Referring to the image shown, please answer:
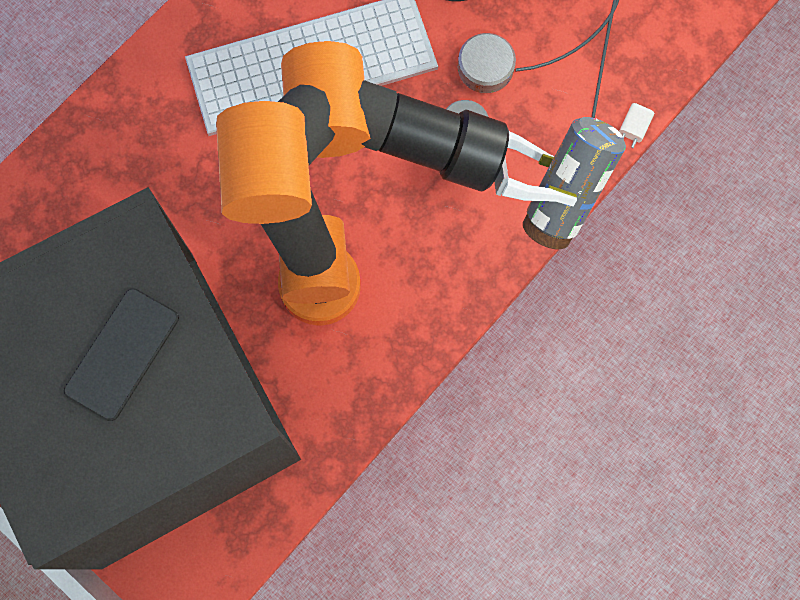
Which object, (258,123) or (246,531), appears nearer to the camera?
(258,123)

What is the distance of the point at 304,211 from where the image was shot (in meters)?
1.10

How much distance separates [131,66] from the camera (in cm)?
166.6

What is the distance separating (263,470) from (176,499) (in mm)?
173

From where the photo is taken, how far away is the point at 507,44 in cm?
163.7

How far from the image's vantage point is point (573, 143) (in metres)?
1.20

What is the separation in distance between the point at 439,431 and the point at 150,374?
1147 millimetres

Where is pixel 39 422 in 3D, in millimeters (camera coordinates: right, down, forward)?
(-409, 139, 1251)

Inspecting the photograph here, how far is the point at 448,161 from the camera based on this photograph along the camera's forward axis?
1197mm

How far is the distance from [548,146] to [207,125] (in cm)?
50.5

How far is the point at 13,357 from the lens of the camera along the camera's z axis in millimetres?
1269

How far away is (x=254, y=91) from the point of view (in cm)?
164.2

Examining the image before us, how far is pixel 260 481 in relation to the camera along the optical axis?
1514 mm

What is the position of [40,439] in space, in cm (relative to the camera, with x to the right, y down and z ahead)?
(-40.6, 15.8, 124.6)

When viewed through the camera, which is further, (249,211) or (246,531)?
(246,531)

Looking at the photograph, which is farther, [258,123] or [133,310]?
[133,310]

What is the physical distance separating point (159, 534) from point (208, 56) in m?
0.70
